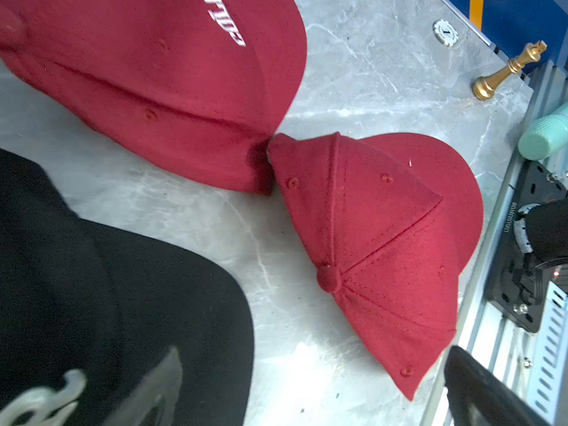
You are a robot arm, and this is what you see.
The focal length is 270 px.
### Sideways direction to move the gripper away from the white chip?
left

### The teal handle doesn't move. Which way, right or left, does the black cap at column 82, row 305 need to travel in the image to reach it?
right

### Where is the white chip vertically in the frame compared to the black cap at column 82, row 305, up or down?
up

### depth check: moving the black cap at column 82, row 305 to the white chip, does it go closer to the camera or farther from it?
farther

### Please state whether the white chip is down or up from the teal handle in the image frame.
up

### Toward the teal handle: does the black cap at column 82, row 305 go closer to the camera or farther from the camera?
farther

